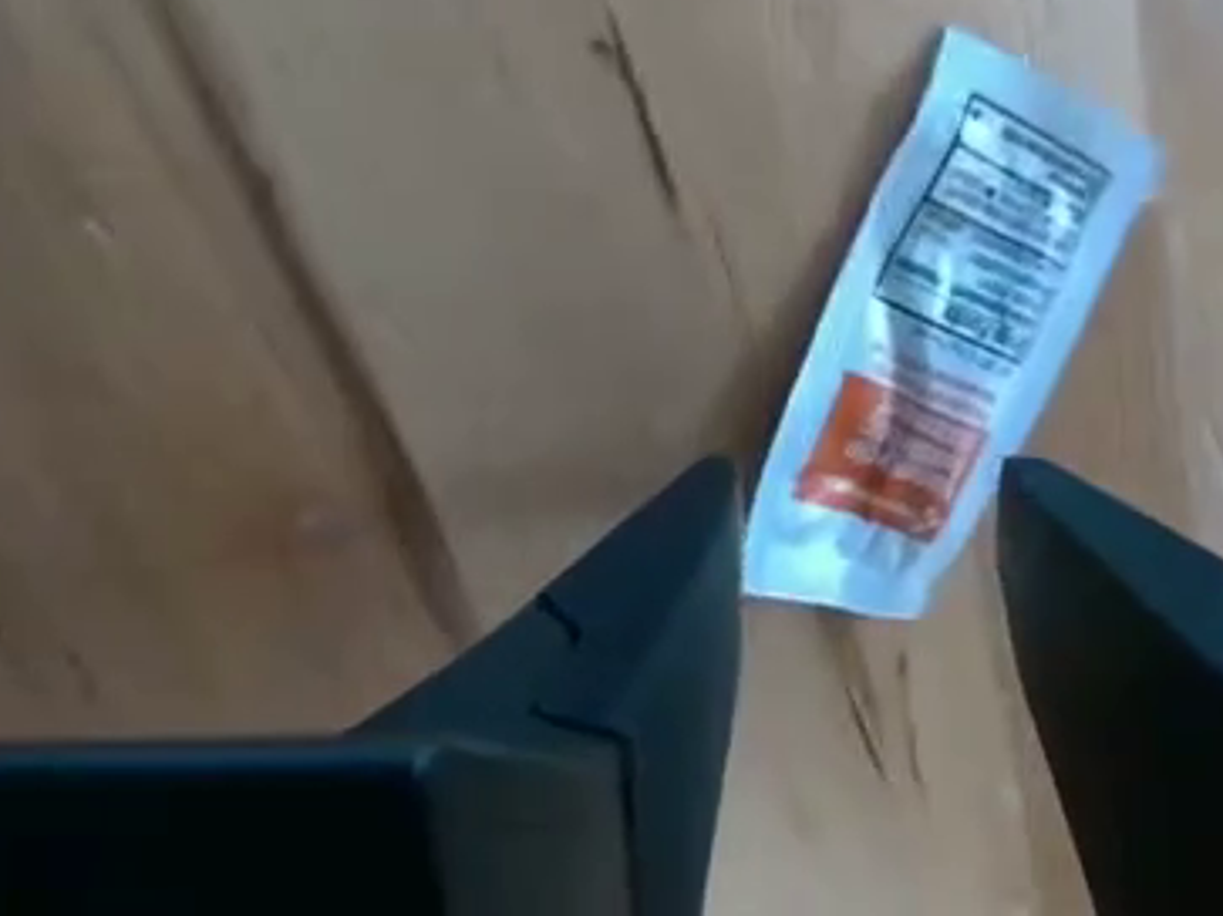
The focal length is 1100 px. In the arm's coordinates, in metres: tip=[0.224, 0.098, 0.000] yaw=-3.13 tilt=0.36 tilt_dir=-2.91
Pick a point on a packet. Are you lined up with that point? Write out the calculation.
Packet: pixel (948, 328)
Spot straight below the gripper: (834, 451)
Error right in the picture ≈ 0.013 m
Error up in the picture ≈ 0.013 m
Picture right, in the arm's axes = (cos(yaw), sin(yaw)) = (cos(-3.13), sin(-3.13)) = (-1.000, -0.012)
Picture up, in the arm's axes = (-sin(yaw), cos(yaw)) = (0.012, -1.000)
Move = error right × picture right + error up × picture up = 0.013 × (-1.000, -0.012) + 0.013 × (0.012, -1.000) = (-0.013, -0.013) m
Target = tip + move = (0.224, 0.098) + (-0.013, -0.013) = (0.211, 0.085) m
Distance to move = √((-0.013)² + (-0.013)²) = 0.018 m
Lined up (within 0.02 m)? 0.018 < 0.02, so yes
